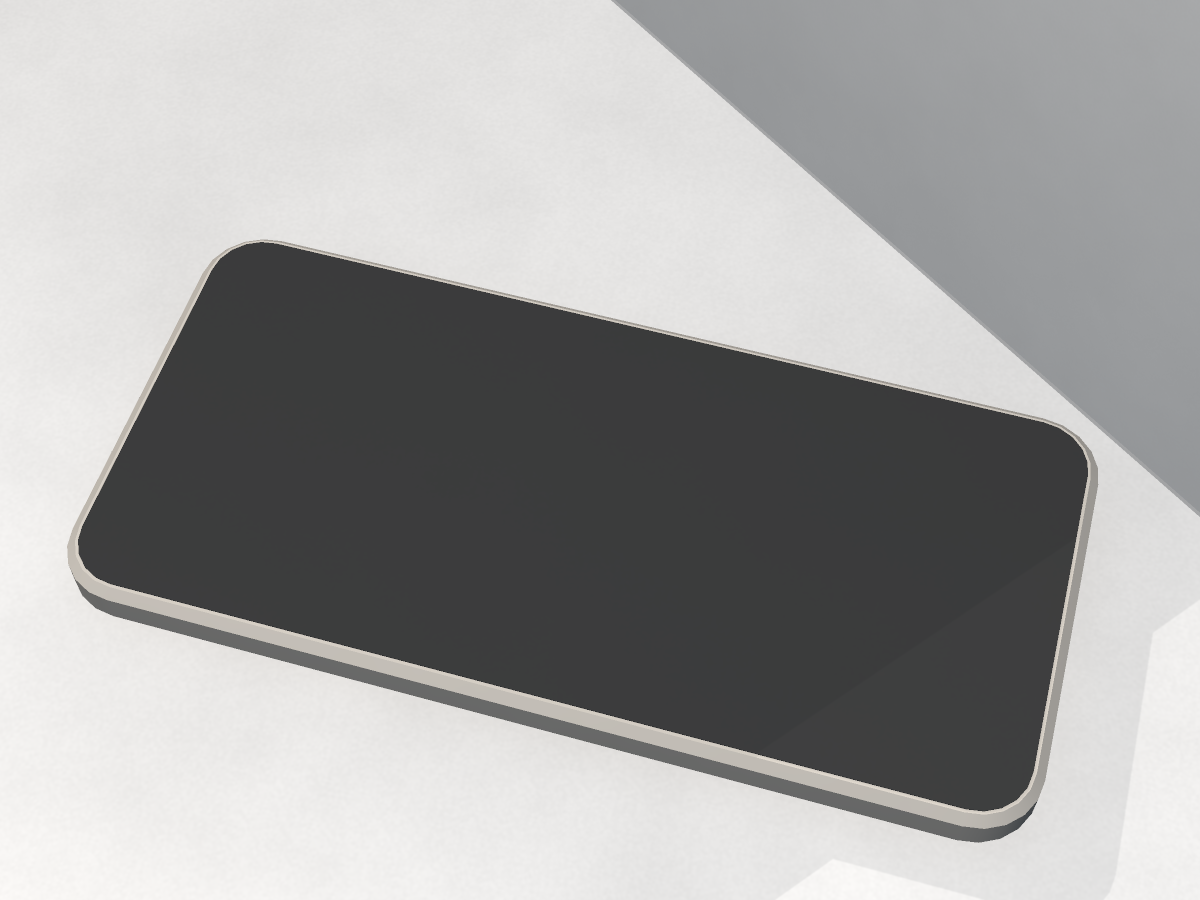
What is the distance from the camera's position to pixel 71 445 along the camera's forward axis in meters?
0.331

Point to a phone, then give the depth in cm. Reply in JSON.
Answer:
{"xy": [605, 534], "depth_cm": 31.2}

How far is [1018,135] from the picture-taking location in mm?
740

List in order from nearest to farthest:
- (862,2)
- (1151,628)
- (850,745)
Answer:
(850,745)
(1151,628)
(862,2)

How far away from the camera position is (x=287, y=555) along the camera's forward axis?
0.310 m

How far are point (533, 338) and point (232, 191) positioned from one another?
0.068 meters

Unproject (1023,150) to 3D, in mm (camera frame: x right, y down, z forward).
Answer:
(156, -110, 742)

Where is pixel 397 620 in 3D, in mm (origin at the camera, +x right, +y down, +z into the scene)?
(-30, 26, 304)

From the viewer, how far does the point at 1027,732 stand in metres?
0.294

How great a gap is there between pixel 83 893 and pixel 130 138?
0.145 metres

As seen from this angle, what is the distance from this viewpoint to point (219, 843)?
0.292 meters

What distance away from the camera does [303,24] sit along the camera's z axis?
15.15 inches

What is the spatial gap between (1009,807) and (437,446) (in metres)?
0.104

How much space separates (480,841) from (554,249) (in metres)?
0.111

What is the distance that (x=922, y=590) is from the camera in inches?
12.09

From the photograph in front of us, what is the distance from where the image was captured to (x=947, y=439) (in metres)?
0.323

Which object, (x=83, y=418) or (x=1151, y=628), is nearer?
(x=1151, y=628)
